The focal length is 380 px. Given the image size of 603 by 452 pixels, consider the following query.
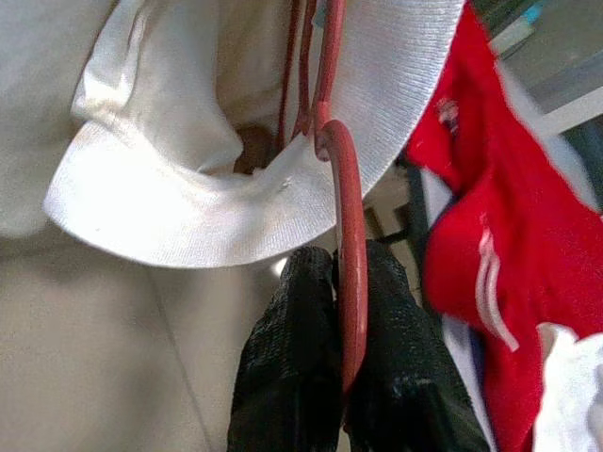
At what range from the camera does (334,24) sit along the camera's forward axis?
0.113m

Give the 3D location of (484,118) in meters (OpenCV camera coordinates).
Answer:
(0.163, -0.092, 0.335)

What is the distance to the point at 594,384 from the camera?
0.278 m

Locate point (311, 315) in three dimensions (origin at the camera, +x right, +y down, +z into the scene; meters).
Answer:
(0.002, 0.016, 0.065)

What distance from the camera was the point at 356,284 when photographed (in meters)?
0.063

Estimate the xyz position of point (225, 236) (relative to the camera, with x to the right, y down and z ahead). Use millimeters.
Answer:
(-34, 7, 168)

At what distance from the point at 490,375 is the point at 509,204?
159 millimetres

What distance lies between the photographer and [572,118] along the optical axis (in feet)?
3.196

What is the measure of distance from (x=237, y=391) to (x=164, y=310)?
2.707 ft

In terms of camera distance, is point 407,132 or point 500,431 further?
point 500,431

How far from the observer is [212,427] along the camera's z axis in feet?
2.603

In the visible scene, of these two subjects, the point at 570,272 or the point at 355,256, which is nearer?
the point at 355,256

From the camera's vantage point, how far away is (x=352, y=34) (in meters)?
0.120

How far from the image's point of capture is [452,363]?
0.063m

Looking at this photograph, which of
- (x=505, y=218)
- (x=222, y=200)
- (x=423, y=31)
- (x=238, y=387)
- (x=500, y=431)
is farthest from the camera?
(x=505, y=218)

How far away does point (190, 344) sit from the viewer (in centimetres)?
82.6

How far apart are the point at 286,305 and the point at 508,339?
231mm

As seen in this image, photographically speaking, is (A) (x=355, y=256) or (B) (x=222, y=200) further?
(B) (x=222, y=200)

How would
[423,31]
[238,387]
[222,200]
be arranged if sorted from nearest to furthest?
[238,387] → [423,31] → [222,200]

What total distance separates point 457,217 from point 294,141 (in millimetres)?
173

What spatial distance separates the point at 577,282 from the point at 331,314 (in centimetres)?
49.6

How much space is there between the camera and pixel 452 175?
0.327 meters

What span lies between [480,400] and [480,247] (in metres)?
0.103
